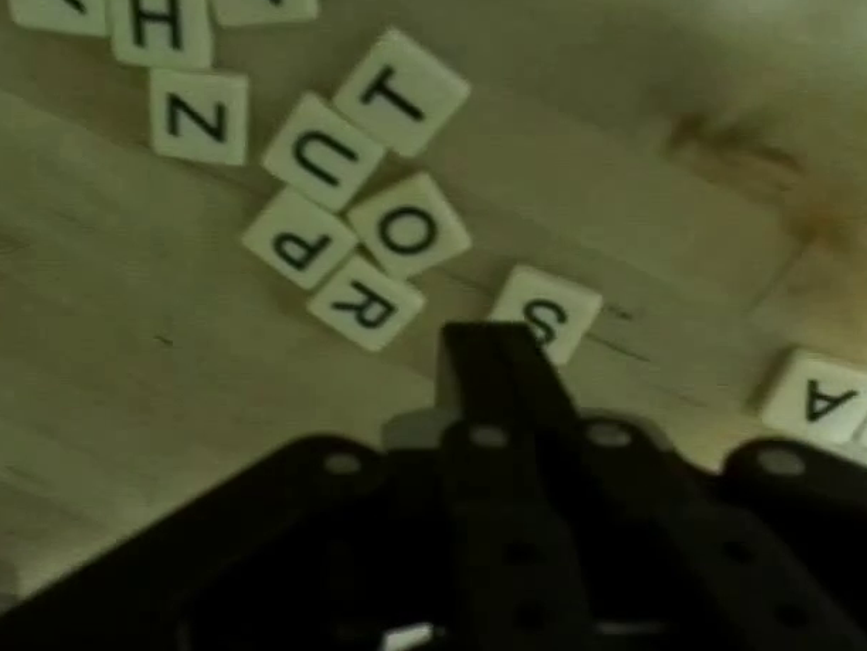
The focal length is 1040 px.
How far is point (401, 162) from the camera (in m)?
0.201
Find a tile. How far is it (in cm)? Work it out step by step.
Location: (403, 92)
Opposite edges: (359, 62), (441, 126)
Size in the image = √((441 - 359)² + (126 - 62)²) = 104 px
Physical size ≈ 1.9 cm
Distance from the camera = focal length × physical size / size in the image = 1040 × 1.9 / 104 = 19.0 cm
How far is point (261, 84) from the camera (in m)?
0.198
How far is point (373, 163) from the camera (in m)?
0.199
